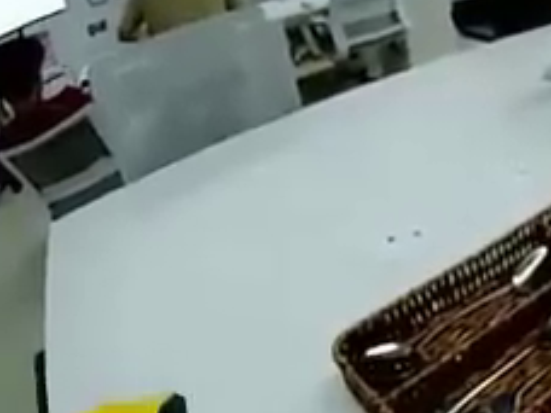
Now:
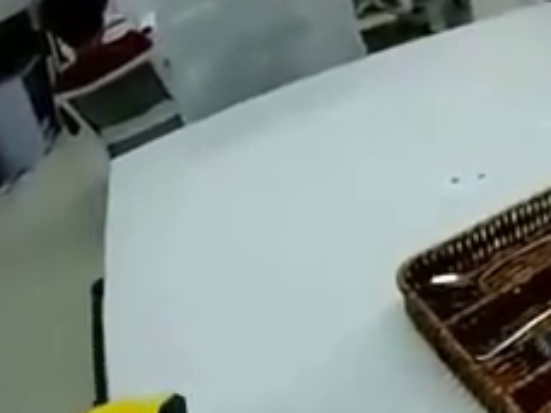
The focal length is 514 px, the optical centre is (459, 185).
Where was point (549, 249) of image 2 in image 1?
[491, 310]
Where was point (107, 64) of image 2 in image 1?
[46, 120]
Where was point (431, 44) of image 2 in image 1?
[372, 91]
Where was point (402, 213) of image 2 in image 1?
[338, 278]
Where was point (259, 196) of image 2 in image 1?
[194, 263]
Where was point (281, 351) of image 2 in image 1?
out of view
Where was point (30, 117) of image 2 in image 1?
out of view
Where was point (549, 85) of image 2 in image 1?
[485, 133]
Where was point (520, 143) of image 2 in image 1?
[457, 197]
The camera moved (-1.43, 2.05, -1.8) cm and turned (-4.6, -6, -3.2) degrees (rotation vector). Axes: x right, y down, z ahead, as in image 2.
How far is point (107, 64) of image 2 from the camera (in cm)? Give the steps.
Match in image 1: (46, 120)
Lens distortion: too large to triangulate
Depth ≈ 145.4 cm
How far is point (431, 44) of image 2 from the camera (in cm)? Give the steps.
Match in image 1: (372, 91)
Lens distortion: small
Without the rotation = (372, 91) rotated by (4.6, 6, 3.2) degrees = (432, 46)
Parallax in y = 46 - 44 = 2 px, too small to triangulate
Depth ≈ 114.5 cm
